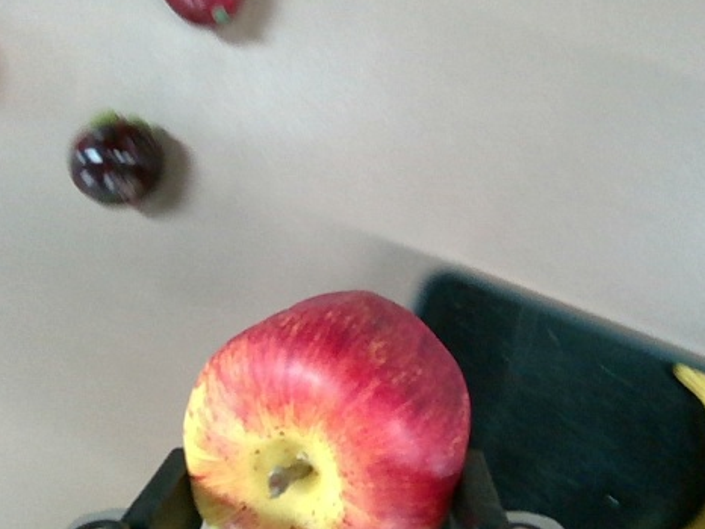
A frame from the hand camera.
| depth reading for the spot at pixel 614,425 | 36.7 cm. |
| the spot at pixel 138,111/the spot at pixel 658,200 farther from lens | The spot at pixel 138,111. |
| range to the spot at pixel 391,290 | 39.5 cm. |
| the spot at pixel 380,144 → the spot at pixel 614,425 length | 23.5 cm. |
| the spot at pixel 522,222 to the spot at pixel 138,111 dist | 28.2 cm. |
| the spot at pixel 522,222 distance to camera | 36.8 cm. |
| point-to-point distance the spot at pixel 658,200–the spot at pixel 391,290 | 17.4 cm. |
